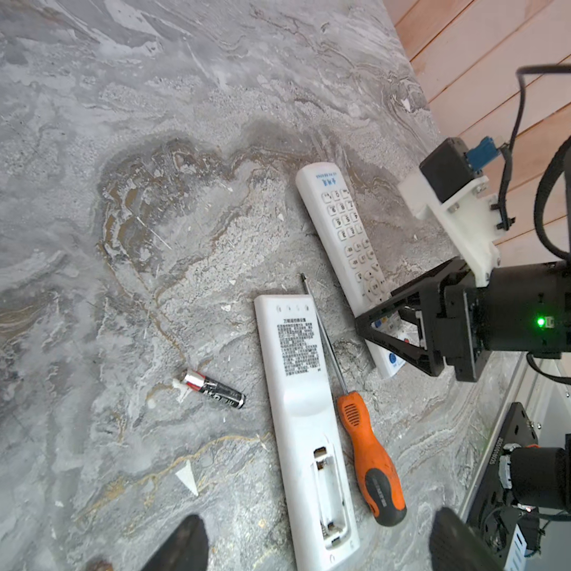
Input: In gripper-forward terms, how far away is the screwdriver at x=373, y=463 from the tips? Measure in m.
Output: 0.140 m.
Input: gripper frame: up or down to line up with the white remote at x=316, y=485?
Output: Down.
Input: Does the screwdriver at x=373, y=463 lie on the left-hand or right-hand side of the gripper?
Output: Right.
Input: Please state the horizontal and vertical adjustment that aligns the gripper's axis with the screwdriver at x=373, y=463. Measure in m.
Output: Right: 0.045 m; down: 0.123 m.
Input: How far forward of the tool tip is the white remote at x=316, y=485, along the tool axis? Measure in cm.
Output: 11.0 cm.
